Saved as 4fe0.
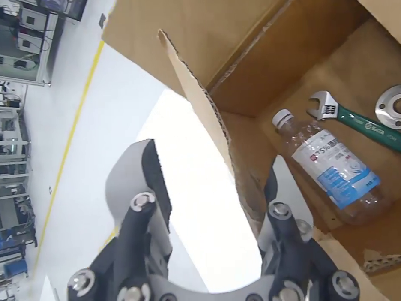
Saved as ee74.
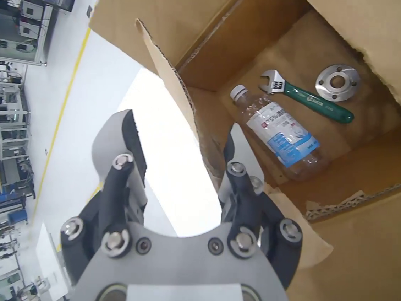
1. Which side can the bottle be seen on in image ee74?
right
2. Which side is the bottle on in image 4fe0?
right
